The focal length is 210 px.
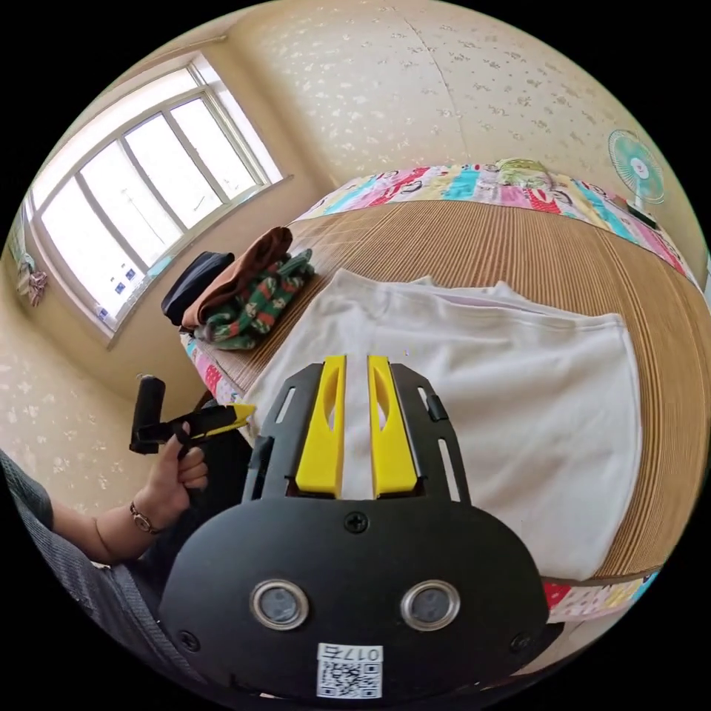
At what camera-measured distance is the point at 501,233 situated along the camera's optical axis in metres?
0.394

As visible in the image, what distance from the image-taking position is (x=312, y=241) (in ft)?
2.413

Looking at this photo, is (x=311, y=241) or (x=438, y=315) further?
(x=311, y=241)

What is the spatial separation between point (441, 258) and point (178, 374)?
1842 millimetres

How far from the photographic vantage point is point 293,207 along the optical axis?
4.851 feet

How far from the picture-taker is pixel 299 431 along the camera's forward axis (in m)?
0.076

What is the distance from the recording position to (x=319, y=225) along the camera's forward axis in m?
0.844

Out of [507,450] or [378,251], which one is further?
[378,251]

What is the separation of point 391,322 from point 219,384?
40.8 centimetres

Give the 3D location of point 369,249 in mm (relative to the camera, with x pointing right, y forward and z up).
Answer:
(37, 530, 317)

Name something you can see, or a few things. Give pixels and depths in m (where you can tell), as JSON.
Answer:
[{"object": "window", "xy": [133, 200]}, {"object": "folded white long-sleeve garment", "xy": [474, 400], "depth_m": 0.214}, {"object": "brown striped bamboo mat", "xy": [474, 237], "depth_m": 0.419}, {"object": "brown folded garment", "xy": [241, 274], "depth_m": 0.401}]

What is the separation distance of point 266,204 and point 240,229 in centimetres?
32.2

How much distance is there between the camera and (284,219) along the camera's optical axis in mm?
1471

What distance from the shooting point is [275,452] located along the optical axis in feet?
0.222

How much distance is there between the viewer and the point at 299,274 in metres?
0.497

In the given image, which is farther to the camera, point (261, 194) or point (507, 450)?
point (261, 194)

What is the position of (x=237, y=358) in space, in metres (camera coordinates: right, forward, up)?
(-0.286, 0.453, 0.011)

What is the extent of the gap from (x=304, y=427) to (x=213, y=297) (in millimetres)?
450
